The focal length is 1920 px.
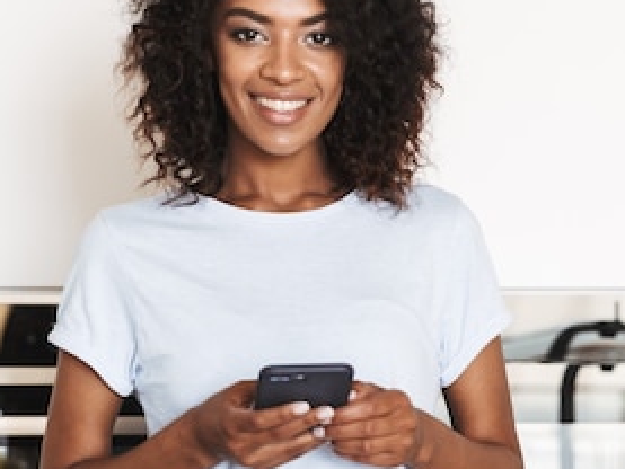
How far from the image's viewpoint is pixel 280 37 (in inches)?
78.8

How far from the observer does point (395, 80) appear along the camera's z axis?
2.13 meters

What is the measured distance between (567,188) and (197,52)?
91 centimetres

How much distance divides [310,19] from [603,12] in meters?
0.97

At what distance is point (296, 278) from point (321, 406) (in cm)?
29

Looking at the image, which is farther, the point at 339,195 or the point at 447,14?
the point at 447,14

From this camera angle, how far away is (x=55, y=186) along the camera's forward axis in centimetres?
276

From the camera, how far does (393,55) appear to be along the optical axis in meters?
2.12

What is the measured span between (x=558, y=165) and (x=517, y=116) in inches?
3.7

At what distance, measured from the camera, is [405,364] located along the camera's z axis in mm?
1957

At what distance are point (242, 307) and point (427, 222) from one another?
0.23 meters

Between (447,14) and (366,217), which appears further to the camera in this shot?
(447,14)

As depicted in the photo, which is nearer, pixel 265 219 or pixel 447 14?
pixel 265 219

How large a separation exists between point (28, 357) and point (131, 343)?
81cm

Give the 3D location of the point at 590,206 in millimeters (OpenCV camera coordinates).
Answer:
(410, -41, 2852)

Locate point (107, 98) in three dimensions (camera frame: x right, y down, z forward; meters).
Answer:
(-0.30, -0.20, 2.78)

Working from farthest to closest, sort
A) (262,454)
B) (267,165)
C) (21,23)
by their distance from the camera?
(21,23) → (267,165) → (262,454)

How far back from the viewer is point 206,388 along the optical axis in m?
1.94

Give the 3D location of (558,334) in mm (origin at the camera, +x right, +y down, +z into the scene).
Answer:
(365, 149, 2848)

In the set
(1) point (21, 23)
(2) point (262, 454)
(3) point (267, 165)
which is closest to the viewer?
(2) point (262, 454)

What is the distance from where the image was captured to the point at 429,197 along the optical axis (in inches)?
82.0

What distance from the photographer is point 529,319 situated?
2842 millimetres

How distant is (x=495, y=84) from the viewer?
2.85 metres
